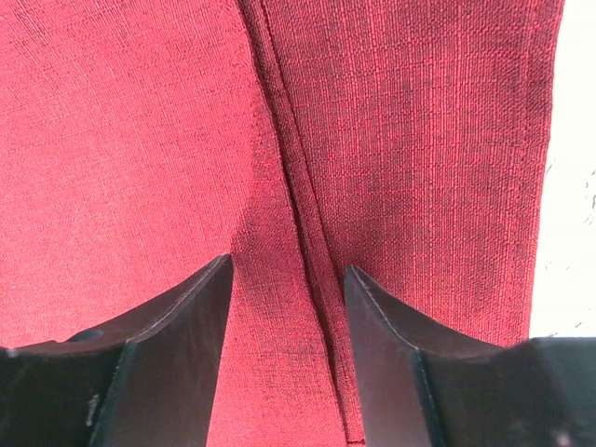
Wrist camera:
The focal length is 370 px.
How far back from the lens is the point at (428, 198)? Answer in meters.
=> I'd say 0.137 m.
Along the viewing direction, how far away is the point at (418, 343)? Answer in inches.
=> The camera is 2.9 in from the point at (418, 343).
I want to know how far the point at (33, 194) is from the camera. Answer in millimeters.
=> Roughly 171 mm.
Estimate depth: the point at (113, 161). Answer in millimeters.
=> Roughly 157 mm.
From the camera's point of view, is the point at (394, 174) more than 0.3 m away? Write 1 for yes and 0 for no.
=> 0
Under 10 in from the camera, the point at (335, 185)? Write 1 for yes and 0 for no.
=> 1
